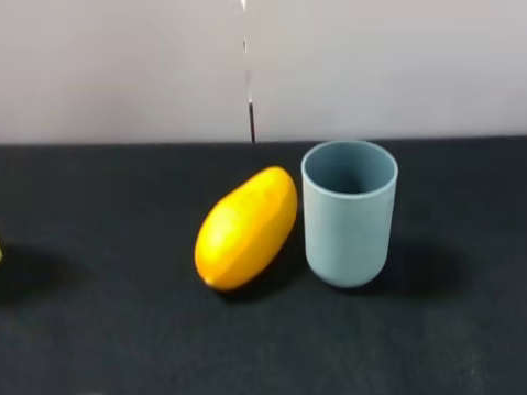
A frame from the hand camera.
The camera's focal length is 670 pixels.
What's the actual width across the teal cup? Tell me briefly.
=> Probably around 6.6 centimetres.
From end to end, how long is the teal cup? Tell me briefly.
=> Around 11.6 centimetres long.
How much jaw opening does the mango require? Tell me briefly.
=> My estimate is 6.2 centimetres.
